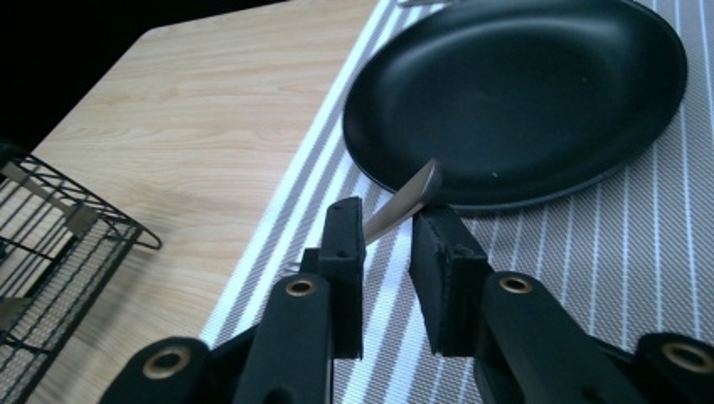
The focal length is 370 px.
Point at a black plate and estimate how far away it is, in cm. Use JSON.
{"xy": [524, 90], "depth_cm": 25.6}
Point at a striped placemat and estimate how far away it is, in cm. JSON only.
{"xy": [613, 244], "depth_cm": 18.8}
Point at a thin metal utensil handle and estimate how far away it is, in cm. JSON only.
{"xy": [418, 192], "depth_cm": 10.0}
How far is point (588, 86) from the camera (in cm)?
23.6
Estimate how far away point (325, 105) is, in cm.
34.5
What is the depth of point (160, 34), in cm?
62.6
